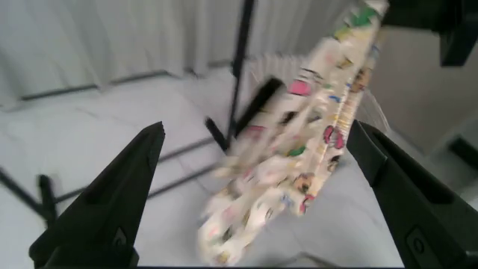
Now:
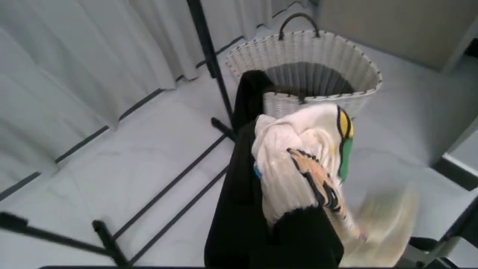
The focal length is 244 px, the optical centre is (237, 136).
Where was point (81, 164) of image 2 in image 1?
[50, 111]
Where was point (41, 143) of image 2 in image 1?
[16, 73]
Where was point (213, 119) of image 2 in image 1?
[208, 119]
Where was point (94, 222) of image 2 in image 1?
[41, 176]
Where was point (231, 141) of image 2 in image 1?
[218, 147]
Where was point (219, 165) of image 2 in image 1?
[198, 165]
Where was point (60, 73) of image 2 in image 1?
[75, 11]
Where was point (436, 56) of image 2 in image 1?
[424, 140]
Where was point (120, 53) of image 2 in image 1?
[142, 21]
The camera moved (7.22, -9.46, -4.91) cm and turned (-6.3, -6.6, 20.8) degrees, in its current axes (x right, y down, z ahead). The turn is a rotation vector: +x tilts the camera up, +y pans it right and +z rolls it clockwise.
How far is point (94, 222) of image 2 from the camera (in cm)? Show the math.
In image 1: (41, 176)
Lens distortion: small
Without the rotation = (41, 176) rotated by (6.3, 6.6, -20.8) degrees = (106, 203)
Shift in y = 203 - 222 = -19 px
Pixels from centre = 203 - 136 = 67 px
Depth = (focal length × move down - pixels from centre × move ahead) / shift = (244 × (-9.46) - 67 × (-4.91)) / (-19) = (-2308.24 - (-328.97)) / (-19) = -1979.27 / (-19) = 104.2 cm
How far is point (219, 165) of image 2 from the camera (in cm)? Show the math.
In image 1: (198, 165)
Lens distortion: small
Without the rotation = (198, 165) rotated by (6.3, 6.6, -20.8) degrees = (234, 145)
Shift in y = 145 - 165 = -20 px
Pixels from centre = 145 - 136 = 9 px
Depth = (focal length × move down - pixels from centre × move ahead) / shift = (244 × (-9.46) - 9 × (-4.91)) / (-20) = (-2308.24 - (-44.19)) / (-20) = -2264.05 / (-20) = 113.2 cm
